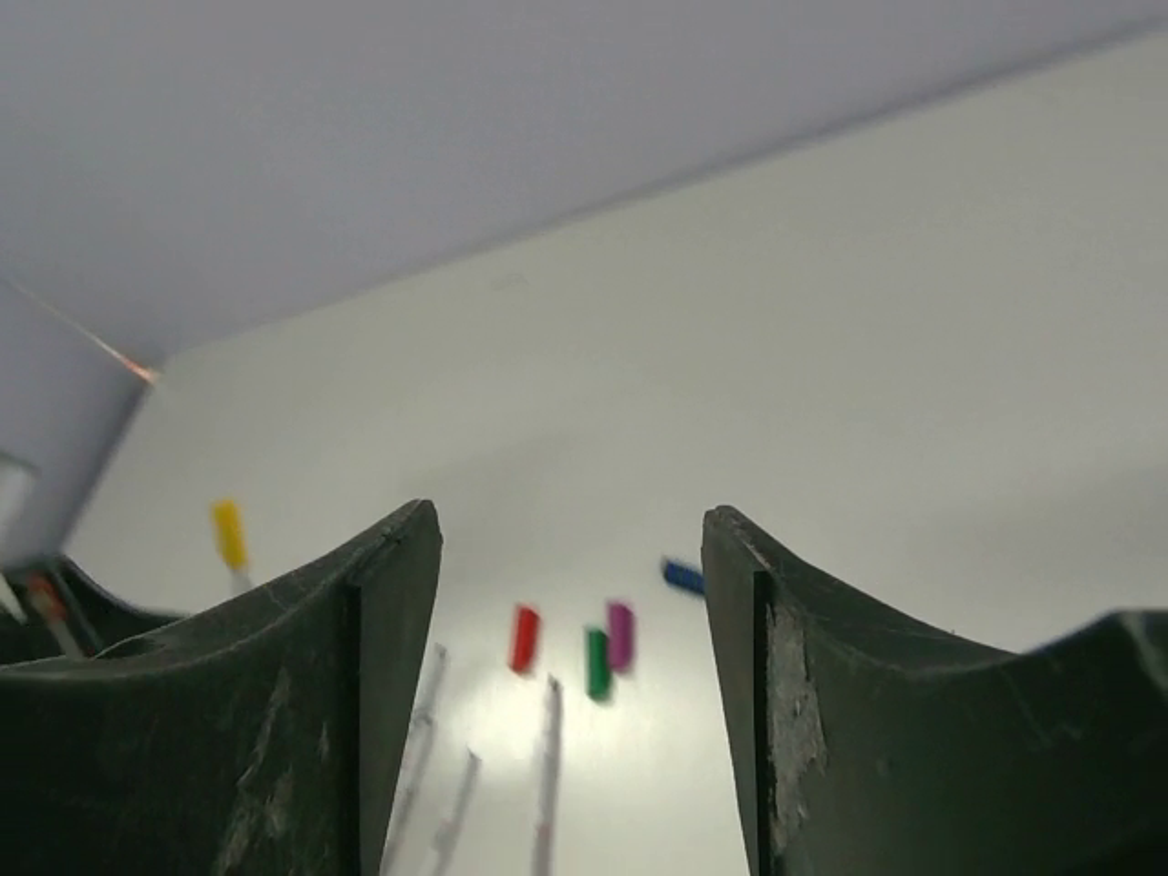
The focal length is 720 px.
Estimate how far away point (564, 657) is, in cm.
44.5
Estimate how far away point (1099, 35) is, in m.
0.564
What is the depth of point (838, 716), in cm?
6.2
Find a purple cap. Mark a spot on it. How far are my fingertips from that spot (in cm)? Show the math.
Where the fingertips would meet: at (583, 514), depth: about 14.9 cm
Purple cap: at (617, 612), depth: about 44.1 cm
Ahead = object depth - fingertip depth = 44.1 - 14.9 = 29.2 cm
Right of the fingertips: about 1.5 cm
Down from the fingertips: about 9.3 cm
Total distance = sqrt(ahead^2 + right^2 + down^2) = sqrt(29.2^2 + 1.5^2 + 9.3^2) = 30.7 cm
